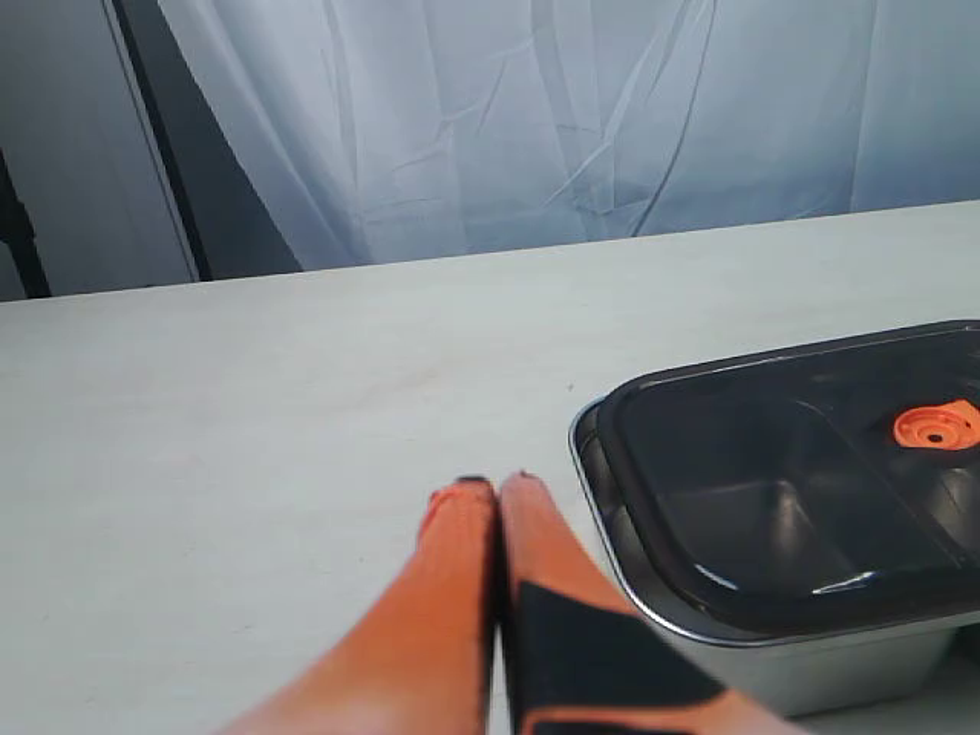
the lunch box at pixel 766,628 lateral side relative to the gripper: right
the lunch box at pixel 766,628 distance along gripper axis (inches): 3.7
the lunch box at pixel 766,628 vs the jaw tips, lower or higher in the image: lower
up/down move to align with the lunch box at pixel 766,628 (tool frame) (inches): down by 4.0
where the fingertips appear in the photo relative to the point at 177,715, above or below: above
